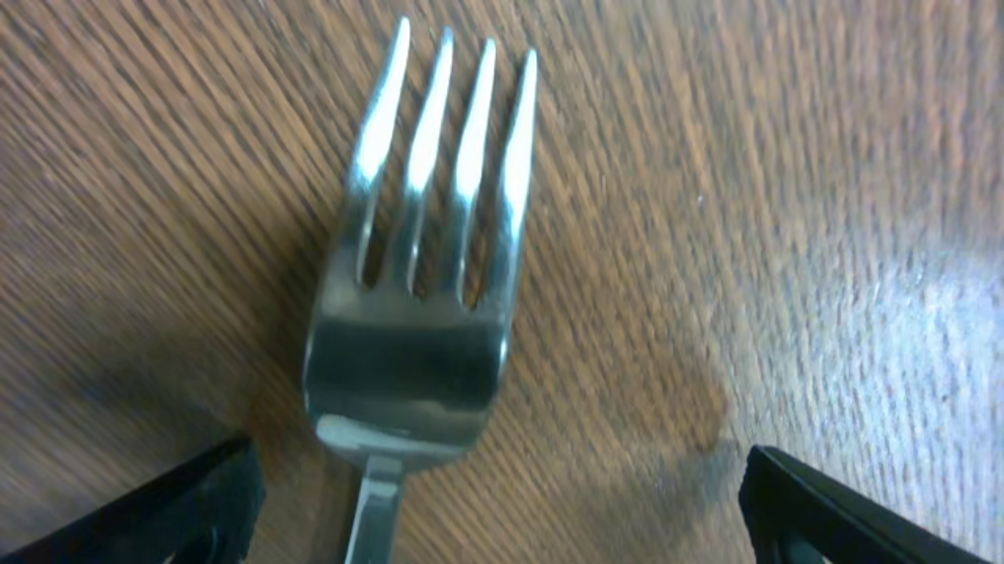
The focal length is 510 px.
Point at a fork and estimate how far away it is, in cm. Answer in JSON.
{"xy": [405, 353], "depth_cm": 7.8}
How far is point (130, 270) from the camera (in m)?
0.08
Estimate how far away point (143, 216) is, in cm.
7.4
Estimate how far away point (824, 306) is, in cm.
8.7
